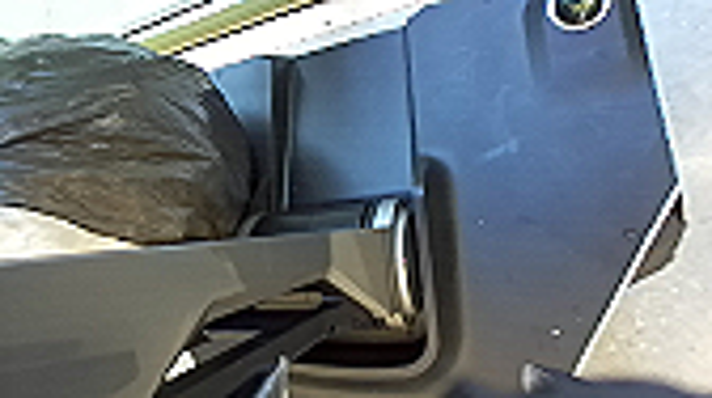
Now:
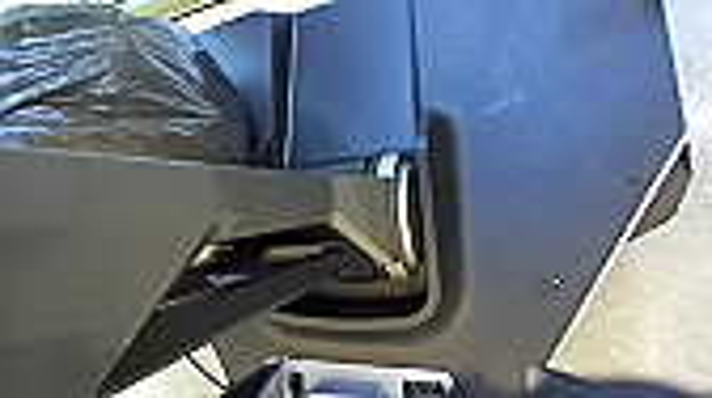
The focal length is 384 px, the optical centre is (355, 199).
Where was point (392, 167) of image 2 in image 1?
[388, 216]
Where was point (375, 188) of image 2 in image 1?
[371, 240]
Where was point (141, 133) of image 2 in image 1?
[138, 176]
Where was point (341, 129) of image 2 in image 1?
[341, 171]
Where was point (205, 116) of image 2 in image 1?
[205, 158]
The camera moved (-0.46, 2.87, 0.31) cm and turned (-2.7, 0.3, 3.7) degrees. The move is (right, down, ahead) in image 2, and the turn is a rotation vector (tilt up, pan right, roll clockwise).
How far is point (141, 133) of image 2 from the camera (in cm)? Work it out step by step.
Same point in image 1: (138, 176)
Lens distortion: small
With the camera's turn undone = (138, 176) rotated by (2.7, -0.3, -3.7) degrees = (133, 172)
Parallax in y = 172 - 133 = 39 px
Pixels from centre = 172 - 199 = -27 px
Depth = (focal length × move down - pixels from centre × move ahead) / parallax = (384 × 2.87 - (-27) × 0.31) / 39 = (1102.08 - (-8.37)) / 39 = 1110.45 / 39 = 28.5 cm
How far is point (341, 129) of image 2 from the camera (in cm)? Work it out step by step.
Same point in image 1: (341, 171)
Lens distortion: small
With the camera's turn undone = (341, 171) rotated by (2.7, -0.3, -3.7) degrees = (337, 154)
Parallax in y = 154 - 129 = 25 px
Pixels from centre = 154 - 199 = -45 px
Depth = (focal length × move down - pixels from centre × move ahead) / parallax = (384 × 2.87 - (-45) × 0.31) / 25 = (1102.08 - (-13.95)) / 25 = 1116.03 / 25 = 44.6 cm
